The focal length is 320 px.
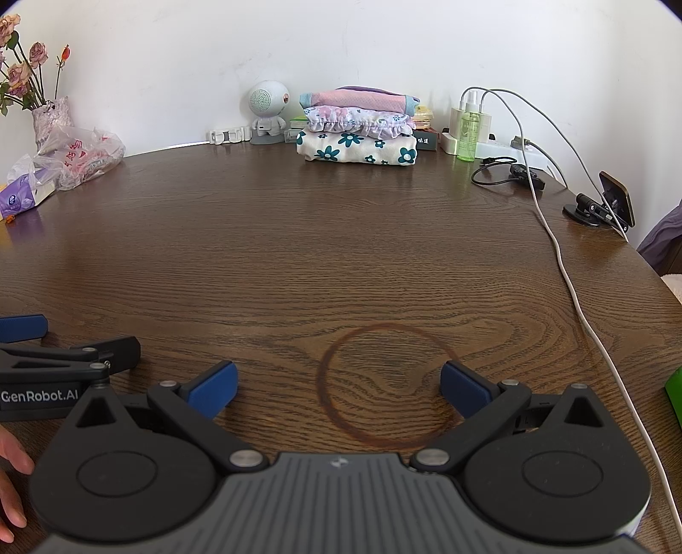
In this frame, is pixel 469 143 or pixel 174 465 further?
pixel 469 143

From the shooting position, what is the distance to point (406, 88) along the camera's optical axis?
0.55m

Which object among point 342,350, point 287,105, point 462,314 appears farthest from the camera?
point 287,105

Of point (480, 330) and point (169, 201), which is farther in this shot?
point (169, 201)

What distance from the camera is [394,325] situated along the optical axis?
187 millimetres

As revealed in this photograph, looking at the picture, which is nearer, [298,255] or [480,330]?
[480,330]

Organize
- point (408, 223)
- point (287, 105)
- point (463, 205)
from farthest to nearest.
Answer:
1. point (287, 105)
2. point (463, 205)
3. point (408, 223)

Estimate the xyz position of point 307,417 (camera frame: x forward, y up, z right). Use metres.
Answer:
(0.139, -0.060, -0.016)

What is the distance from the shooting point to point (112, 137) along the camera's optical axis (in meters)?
0.56

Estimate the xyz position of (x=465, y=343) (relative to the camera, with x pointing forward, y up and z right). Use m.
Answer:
(0.175, -0.032, 0.073)

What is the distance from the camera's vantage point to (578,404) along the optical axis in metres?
0.07

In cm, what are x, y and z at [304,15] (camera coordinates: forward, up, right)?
(46.7, 55.3, -7.4)

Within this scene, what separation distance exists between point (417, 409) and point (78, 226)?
456mm

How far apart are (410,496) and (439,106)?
0.69 m

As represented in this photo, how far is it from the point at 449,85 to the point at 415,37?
124 millimetres

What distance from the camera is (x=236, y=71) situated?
54.8 cm

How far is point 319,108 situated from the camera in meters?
0.39

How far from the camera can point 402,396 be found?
0.15 metres

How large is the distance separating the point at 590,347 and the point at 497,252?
0.12 m

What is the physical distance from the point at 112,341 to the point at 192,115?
685 millimetres

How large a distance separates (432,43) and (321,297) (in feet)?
1.97

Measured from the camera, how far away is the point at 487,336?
179mm

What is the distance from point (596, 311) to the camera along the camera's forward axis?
19.2 cm
